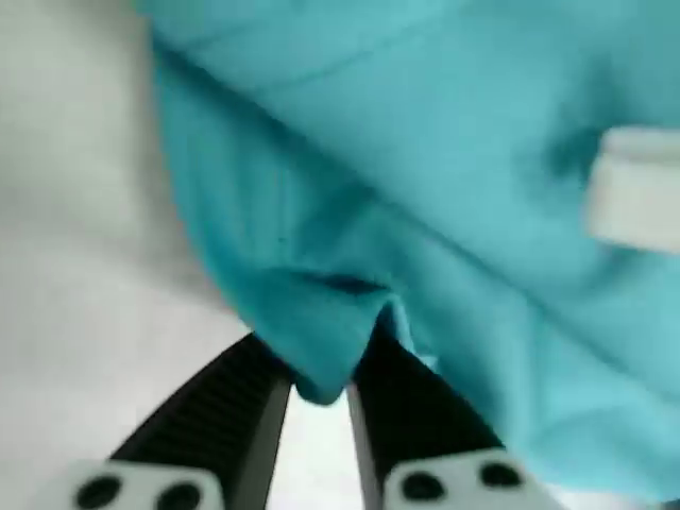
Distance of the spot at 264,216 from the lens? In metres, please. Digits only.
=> 0.098
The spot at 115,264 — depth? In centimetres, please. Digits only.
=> 10.5
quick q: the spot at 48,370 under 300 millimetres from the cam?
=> yes
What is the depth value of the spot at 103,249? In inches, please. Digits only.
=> 4.0
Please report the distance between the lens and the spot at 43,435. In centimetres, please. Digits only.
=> 14.6
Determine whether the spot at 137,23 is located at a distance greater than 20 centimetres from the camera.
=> no
